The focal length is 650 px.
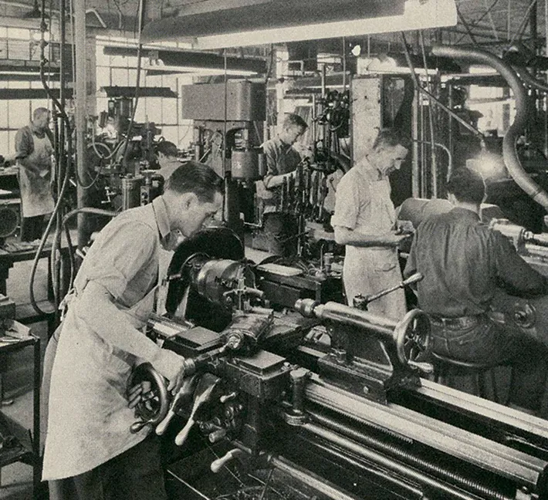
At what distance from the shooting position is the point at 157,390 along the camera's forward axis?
5.88ft

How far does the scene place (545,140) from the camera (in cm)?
523

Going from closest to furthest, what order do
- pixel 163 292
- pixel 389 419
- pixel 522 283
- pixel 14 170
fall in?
pixel 389 419
pixel 163 292
pixel 522 283
pixel 14 170

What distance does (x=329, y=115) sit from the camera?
4.73 meters

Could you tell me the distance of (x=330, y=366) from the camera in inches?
67.9

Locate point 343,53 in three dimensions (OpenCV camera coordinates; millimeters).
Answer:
(479, -1348, 4492)

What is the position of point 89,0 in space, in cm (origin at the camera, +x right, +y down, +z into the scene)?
(-257, -349, 914)

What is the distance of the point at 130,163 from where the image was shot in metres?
6.85

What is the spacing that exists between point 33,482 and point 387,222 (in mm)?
2136

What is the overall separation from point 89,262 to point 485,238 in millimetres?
1637

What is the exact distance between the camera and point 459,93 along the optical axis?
5.61 meters

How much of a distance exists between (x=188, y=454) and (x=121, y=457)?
35 centimetres

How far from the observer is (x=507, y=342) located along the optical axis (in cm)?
287

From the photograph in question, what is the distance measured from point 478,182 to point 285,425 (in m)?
1.56

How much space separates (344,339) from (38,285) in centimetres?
507

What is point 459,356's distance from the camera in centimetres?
284

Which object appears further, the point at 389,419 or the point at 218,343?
the point at 218,343

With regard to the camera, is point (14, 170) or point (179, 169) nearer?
point (179, 169)

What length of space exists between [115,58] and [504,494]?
13131 mm

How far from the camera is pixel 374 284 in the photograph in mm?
3514

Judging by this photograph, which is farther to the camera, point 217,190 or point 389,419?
point 217,190

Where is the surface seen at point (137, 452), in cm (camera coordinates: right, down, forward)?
(-44, 65, 211)

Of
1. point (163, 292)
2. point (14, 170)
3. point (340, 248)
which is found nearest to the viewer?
point (163, 292)
